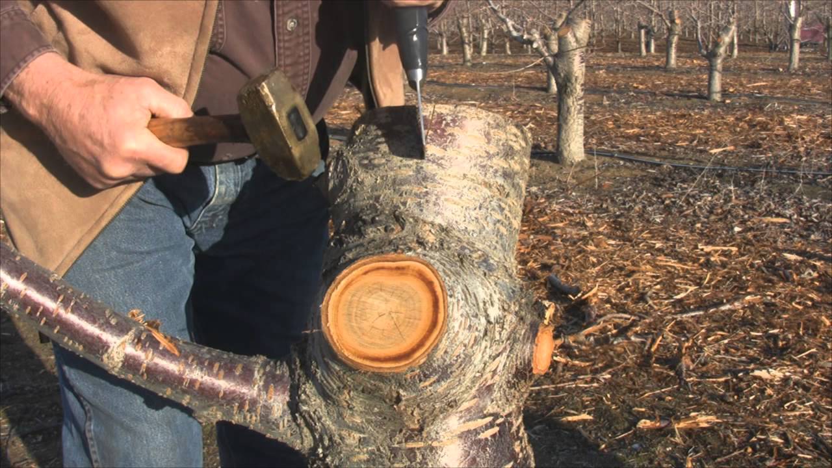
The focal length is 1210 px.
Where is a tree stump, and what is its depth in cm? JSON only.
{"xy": [433, 287], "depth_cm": 101.4}
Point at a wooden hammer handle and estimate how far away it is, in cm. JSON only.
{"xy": [199, 130], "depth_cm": 107.4}
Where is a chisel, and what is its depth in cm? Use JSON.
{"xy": [413, 52], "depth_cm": 121.4}
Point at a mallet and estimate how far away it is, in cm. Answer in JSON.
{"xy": [257, 127], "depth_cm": 103.3}
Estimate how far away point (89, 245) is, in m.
1.209
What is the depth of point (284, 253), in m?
1.440
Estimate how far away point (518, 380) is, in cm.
112.2
